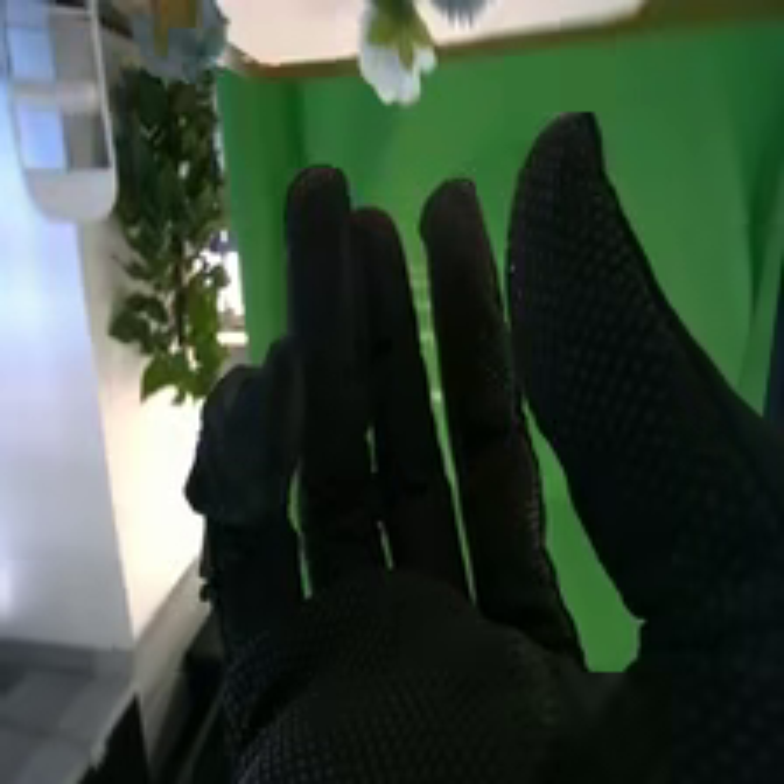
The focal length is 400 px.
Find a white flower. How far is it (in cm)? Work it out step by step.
Position in the image: (397, 50)
Opposite edges: (362, 54), (432, 54)
Size in pixels = 432 - 362 = 70 px
True size ≈ 4.3 cm
Depth = focal length × true size / size in pixels = 400 × 4.3 / 70 = 24.6 cm
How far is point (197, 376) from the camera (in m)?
2.69
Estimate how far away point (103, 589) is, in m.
2.58
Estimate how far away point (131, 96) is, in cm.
240.2
